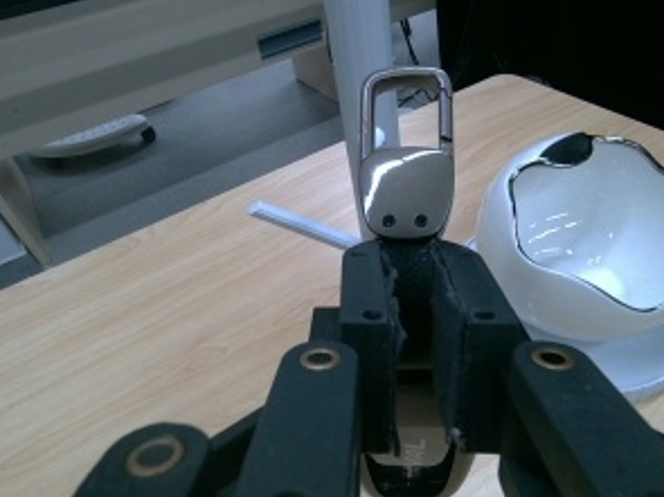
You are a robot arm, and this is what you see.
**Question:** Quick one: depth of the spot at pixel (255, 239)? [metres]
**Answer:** 0.450

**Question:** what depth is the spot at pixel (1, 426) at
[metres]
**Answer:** 0.340

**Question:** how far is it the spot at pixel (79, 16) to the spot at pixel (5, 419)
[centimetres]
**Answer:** 120.6

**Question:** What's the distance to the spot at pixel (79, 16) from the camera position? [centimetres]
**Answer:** 124.6

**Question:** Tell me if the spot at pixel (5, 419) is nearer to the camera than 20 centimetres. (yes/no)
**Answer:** No

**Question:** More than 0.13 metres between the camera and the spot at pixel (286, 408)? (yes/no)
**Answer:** No

